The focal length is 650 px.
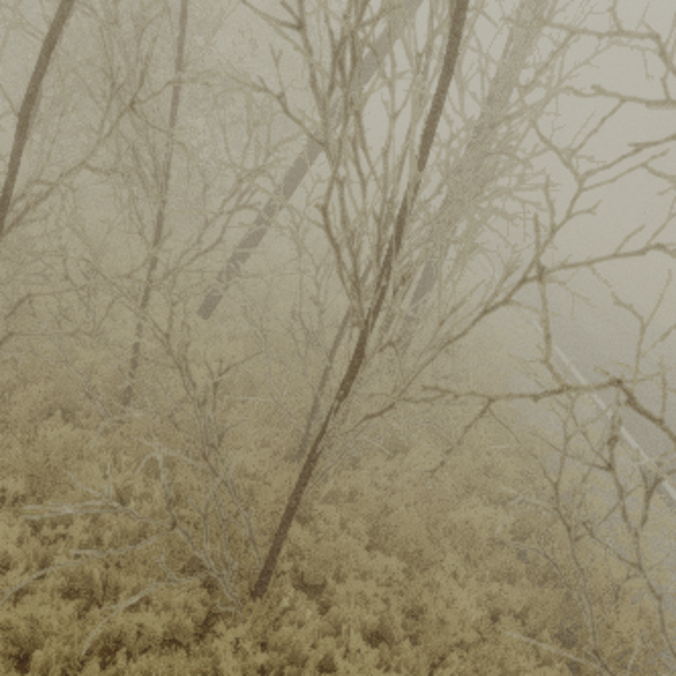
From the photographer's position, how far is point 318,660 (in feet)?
18.2

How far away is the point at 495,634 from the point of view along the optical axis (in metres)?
6.69

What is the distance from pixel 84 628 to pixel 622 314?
71.0ft

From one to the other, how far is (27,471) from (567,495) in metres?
7.95

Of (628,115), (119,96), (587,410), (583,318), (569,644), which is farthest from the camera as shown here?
(628,115)

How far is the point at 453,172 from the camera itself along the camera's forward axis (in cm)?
691

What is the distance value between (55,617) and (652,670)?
591 centimetres

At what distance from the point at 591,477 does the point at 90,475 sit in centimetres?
765

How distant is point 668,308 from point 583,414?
669 inches

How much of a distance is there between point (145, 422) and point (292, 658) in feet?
11.1

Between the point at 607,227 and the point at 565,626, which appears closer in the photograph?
the point at 565,626

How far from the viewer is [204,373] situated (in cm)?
945

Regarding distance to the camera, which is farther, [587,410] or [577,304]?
[577,304]

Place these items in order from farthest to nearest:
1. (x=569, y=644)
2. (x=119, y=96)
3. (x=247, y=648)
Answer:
(x=569, y=644)
(x=119, y=96)
(x=247, y=648)

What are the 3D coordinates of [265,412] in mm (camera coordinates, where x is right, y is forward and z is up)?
(-1043, 9184, -1105)

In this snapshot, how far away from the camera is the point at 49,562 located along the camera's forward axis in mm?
5800

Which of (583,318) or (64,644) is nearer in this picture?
(64,644)

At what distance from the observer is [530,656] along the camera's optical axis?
6445mm

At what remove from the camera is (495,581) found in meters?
7.96

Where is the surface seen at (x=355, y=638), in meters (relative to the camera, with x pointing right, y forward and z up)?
(0.16, 5.90, -2.86)

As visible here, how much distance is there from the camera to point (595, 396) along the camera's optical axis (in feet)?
48.3

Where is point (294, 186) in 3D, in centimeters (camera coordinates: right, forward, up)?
(-72, 1063, 233)

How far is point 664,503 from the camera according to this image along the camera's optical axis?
10911 millimetres
